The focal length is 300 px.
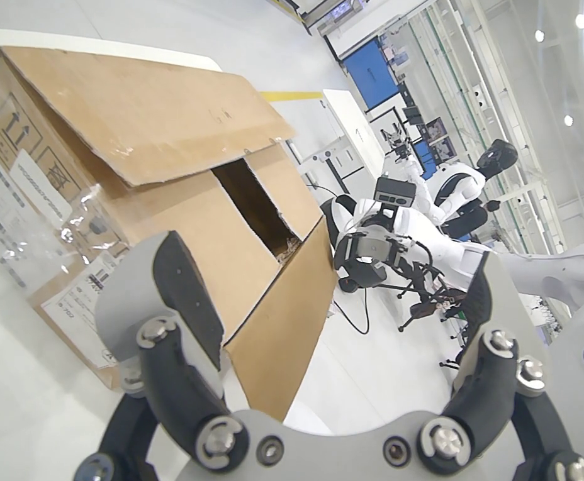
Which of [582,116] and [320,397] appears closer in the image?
[320,397]

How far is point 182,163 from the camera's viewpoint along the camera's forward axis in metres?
0.251

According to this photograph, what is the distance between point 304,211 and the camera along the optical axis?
43.2 centimetres

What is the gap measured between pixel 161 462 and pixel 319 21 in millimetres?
6812

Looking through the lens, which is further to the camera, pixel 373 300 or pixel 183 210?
pixel 373 300

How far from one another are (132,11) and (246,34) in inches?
58.69

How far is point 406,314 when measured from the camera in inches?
133.17

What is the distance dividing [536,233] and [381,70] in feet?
16.417

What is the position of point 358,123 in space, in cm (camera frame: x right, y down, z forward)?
(44.6, -79.0, 197.6)

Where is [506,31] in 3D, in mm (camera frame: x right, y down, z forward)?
(4576, -4555, 5678)

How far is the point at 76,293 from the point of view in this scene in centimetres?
25.3

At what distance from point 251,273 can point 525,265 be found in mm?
547

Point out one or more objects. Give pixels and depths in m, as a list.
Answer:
- box [112, 158]: 0.204 m

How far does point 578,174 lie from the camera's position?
18.902 ft

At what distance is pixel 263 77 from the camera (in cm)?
281.3

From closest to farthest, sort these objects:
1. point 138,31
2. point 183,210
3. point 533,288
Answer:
point 183,210
point 533,288
point 138,31

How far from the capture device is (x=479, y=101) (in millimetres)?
6244

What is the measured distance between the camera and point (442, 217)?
166.9 cm
